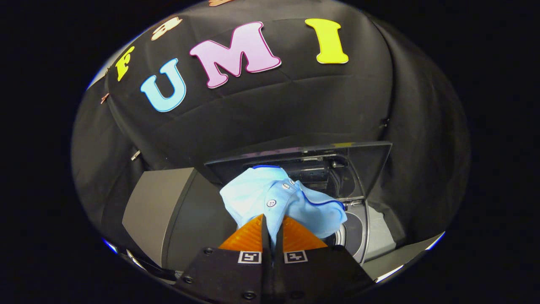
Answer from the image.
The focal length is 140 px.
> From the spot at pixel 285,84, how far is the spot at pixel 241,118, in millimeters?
Looks like 313mm.
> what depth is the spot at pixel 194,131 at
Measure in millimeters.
The camera is 729mm from the spot at pixel 194,131.
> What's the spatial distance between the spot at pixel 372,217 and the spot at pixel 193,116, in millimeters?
My estimate is 966mm.
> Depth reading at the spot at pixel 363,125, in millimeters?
Depth: 696mm.
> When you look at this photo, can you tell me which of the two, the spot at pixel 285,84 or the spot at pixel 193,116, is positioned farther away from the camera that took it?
It's the spot at pixel 193,116.
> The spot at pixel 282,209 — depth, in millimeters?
I'd say 125mm.
